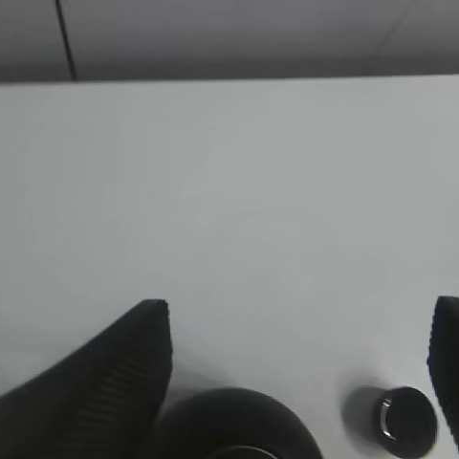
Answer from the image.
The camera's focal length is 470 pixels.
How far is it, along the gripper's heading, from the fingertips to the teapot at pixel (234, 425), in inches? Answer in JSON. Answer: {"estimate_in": 5}
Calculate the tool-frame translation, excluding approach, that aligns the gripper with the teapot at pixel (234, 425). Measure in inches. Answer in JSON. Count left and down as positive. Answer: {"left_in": 1, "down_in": 6}
